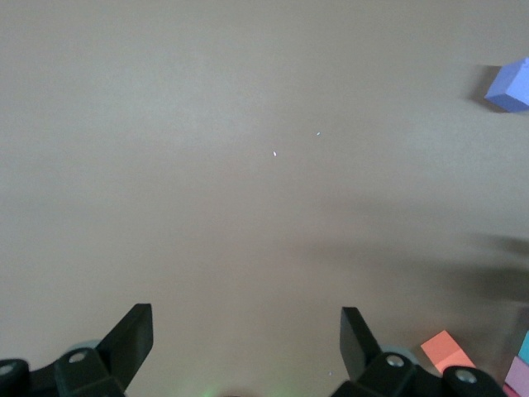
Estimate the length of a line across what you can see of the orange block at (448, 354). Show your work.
Actual size: about 6.1 cm
Edges: (434, 366), (459, 346)
Size in the image = sqrt((459 - 434)^2 + (366 - 346)^2) = 32 px
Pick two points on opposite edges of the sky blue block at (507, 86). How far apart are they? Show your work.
Actual size: about 7.6 cm
Edges: (507, 64), (507, 110)
Size in the image = 110 - 64 = 46 px
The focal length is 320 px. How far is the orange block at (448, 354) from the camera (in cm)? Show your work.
Distance from the camera = focal length * actual size / size in the image = 320 * 6.1 / 32 = 61.0 cm
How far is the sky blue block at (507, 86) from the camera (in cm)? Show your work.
Distance from the camera = focal length * actual size / size in the image = 320 * 7.6 / 46 = 52.9 cm
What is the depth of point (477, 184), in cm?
60.4
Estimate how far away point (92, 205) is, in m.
0.645
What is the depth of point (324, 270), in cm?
64.7
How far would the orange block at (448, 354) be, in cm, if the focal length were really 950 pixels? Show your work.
Distance from the camera = focal length * actual size / size in the image = 950 * 6.1 / 32 = 181.1 cm
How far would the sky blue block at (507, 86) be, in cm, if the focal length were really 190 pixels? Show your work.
Distance from the camera = focal length * actual size / size in the image = 190 * 7.6 / 46 = 31.4 cm
